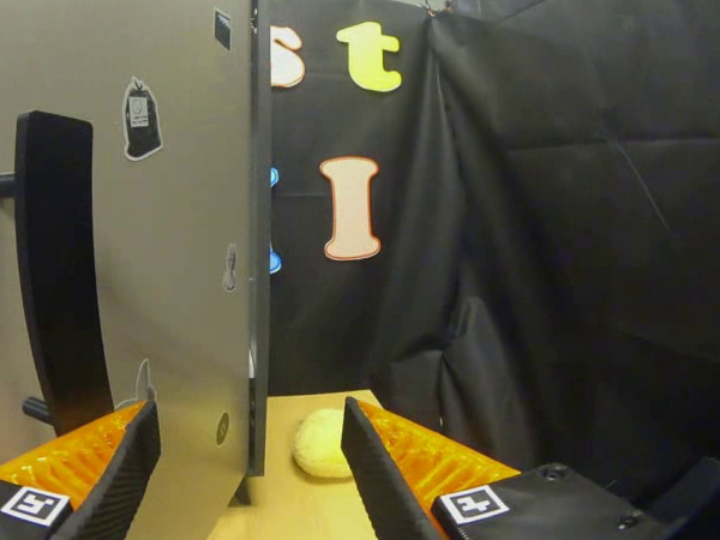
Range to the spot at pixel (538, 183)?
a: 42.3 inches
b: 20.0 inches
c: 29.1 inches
c
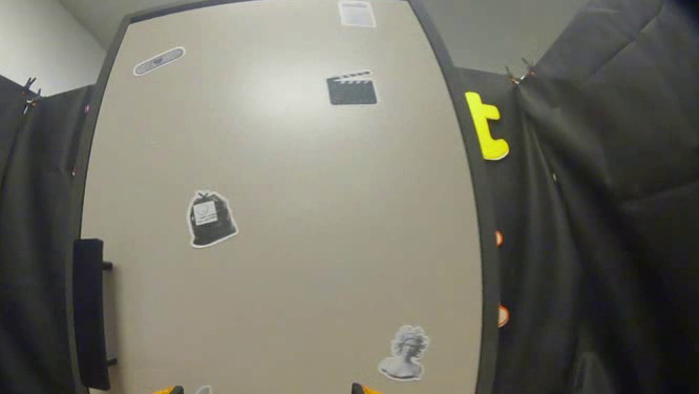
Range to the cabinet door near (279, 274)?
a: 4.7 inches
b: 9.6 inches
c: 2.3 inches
b
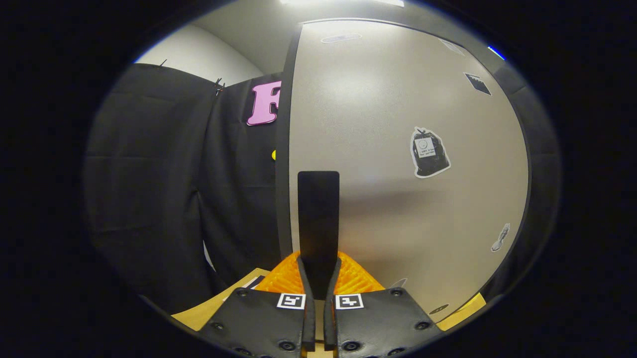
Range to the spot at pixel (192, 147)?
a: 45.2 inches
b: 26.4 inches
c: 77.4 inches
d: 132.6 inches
b
